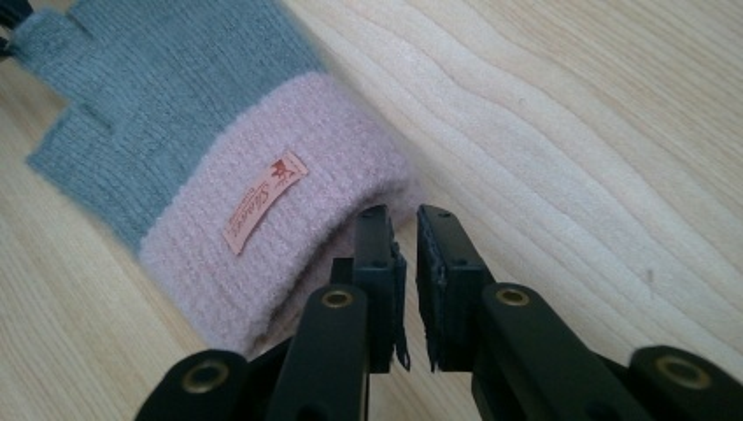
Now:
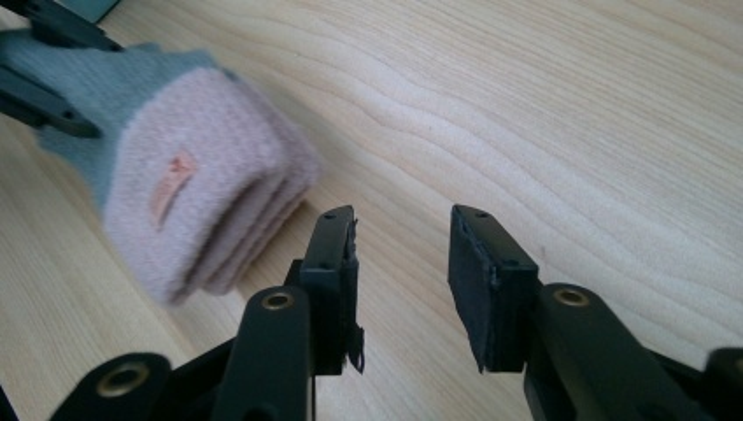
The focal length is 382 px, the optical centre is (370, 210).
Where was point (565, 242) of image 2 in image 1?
[677, 267]
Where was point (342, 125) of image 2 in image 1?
[407, 78]
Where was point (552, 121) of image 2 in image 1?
[677, 114]
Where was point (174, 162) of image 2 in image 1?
moved
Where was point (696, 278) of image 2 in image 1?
out of view
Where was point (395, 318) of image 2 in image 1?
hidden
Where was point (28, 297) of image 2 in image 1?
out of view
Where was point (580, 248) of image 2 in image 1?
[695, 276]
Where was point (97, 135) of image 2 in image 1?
moved
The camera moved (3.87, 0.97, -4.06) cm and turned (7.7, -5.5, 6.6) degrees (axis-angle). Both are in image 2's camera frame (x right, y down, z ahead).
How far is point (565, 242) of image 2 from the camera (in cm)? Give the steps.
Same point in image 1: (677, 267)
Lens distortion: small
With the camera's turn undone = (677, 267) rotated by (-7.7, 5.5, -6.6) degrees = (760, 286)
Shift in x = 760 − 565 = 195 px
Pixels from centre = 760 − 370 = 390 px
Depth = (focal length × move right − pixels from centre × move ahead) / shift = (382 × 3.87 − 390 × (-4.06)) / 195 = (1478.34 − (-1583.4)) / 195 = 3061.74 / 195 = 15.7 cm
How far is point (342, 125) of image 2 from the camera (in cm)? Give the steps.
Same point in image 1: (407, 78)
Lens distortion: small
With the camera's turn undone = (407, 78) rotated by (-7.7, 5.5, -6.6) degrees = (430, 127)
Shift in x = 430 − 342 = 88 px
Pixels from centre = 430 − 370 = 60 px
Depth = (focal length × move right − pixels from centre × move ahead) / shift = (382 × 3.87 − 60 × (-4.06)) / 88 = (1478.34 − (-243.6)) / 88 = 1721.94 / 88 = 19.6 cm
